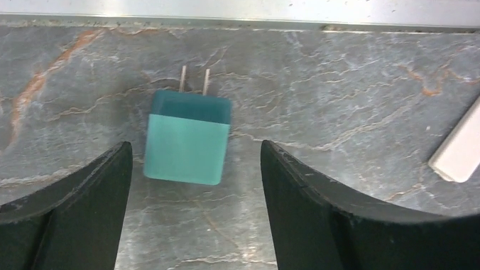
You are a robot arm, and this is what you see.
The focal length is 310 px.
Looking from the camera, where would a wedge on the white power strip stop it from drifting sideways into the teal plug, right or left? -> left
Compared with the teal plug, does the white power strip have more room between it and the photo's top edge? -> yes
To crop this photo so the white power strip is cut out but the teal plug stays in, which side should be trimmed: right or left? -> right
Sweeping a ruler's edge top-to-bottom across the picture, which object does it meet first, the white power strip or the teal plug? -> the teal plug
